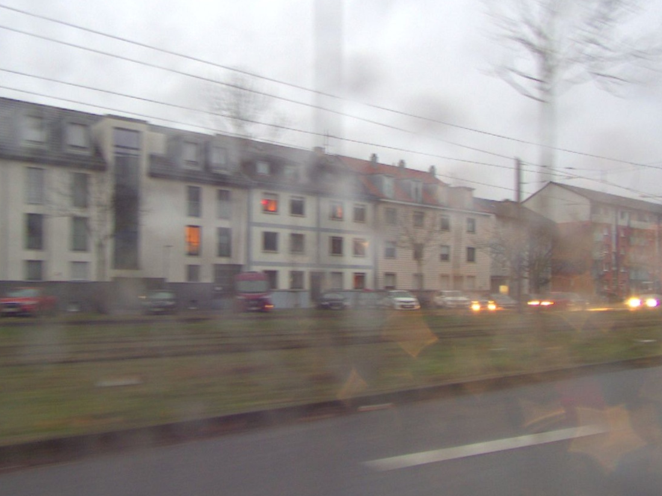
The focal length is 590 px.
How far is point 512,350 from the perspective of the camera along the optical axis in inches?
464

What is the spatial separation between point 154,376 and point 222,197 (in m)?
38.7

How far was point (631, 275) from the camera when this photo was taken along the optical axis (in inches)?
2908

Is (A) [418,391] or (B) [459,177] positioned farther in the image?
(B) [459,177]

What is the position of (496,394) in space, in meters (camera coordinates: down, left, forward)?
(1.83, -2.10, 7.98)

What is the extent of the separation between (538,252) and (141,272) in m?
32.8

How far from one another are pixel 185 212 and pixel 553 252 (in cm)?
3393

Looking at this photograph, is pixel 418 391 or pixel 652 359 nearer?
pixel 418 391

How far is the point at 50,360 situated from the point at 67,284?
30.8 metres

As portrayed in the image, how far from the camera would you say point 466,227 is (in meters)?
67.1

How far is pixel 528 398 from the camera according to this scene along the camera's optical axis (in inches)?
313

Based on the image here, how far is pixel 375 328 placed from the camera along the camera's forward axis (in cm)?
1714

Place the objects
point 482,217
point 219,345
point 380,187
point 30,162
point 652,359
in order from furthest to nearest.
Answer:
point 482,217
point 380,187
point 30,162
point 652,359
point 219,345

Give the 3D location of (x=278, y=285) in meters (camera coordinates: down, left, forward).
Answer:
(2.95, 4.37, 48.70)

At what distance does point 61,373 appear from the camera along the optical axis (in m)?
7.02

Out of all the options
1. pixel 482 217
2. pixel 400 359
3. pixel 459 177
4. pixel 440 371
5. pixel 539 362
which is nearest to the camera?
pixel 440 371

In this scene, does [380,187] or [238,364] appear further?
[380,187]

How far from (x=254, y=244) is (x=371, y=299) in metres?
11.7

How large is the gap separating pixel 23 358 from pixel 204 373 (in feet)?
9.24

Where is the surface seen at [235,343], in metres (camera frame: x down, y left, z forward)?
(1.86, 1.94, 11.78)

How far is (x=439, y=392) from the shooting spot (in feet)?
26.2

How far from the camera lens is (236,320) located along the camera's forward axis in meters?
18.8

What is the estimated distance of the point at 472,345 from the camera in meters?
12.4
